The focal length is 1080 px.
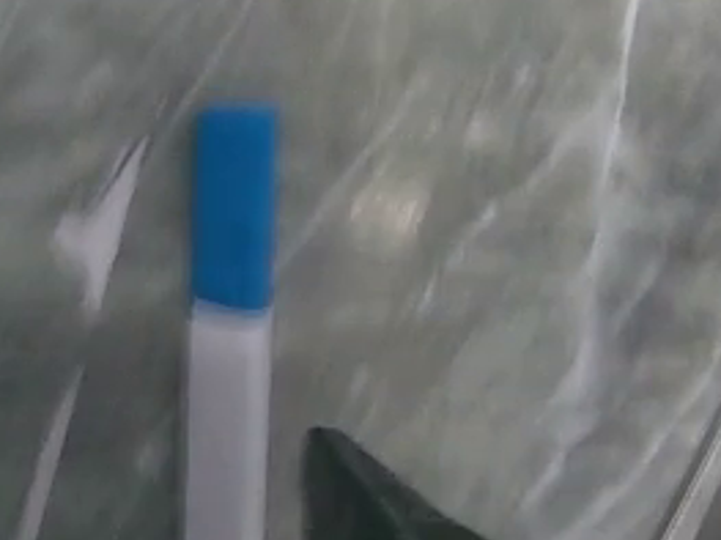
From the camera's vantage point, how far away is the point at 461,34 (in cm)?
17.4

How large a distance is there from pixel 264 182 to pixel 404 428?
55 mm

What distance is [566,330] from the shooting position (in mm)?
197

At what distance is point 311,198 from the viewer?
169 mm

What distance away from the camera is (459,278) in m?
0.184

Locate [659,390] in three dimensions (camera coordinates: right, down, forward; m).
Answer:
(0.053, 0.022, 0.209)

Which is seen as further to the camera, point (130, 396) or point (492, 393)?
point (492, 393)

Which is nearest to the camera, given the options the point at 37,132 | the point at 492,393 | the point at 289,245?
the point at 37,132

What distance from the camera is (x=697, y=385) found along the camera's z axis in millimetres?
213

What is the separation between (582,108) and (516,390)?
0.049 m

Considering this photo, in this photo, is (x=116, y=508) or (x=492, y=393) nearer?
(x=116, y=508)

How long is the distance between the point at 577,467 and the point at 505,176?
5.8 centimetres

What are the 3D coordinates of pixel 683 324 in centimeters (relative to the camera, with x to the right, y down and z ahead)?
(5.7, 1.0, 20.8)

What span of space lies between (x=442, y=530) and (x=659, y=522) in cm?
12.4

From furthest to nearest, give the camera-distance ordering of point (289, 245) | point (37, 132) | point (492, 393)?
point (492, 393) → point (289, 245) → point (37, 132)

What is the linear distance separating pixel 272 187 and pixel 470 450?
2.57 inches

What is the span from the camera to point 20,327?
0.153 meters

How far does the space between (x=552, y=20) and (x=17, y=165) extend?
0.289ft

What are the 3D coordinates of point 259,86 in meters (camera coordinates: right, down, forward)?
(-0.015, -0.027, 0.161)

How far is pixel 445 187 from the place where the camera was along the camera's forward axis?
17.9 centimetres

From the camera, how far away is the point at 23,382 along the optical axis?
155 millimetres

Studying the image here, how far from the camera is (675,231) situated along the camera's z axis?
0.202m
